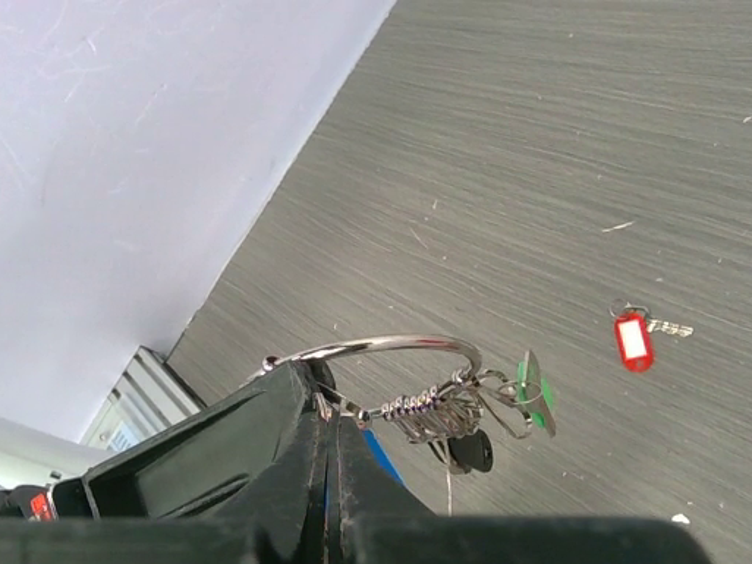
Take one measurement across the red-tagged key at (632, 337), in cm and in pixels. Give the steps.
Real size ≈ 4.8 cm
Opposite edges: (627, 312), (640, 370)
Apparent size = √((640 - 627)² + (370 - 312)²) = 59 px
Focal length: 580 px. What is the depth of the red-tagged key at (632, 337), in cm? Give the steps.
Depth = focal length × real size / apparent size = 580 × 4.8 / 59 = 47.2 cm
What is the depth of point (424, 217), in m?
0.608
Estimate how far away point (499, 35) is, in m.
0.631
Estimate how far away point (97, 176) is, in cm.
67.6
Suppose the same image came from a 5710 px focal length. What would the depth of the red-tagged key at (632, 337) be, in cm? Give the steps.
Depth = focal length × real size / apparent size = 5710 × 4.8 / 59 = 464.5 cm
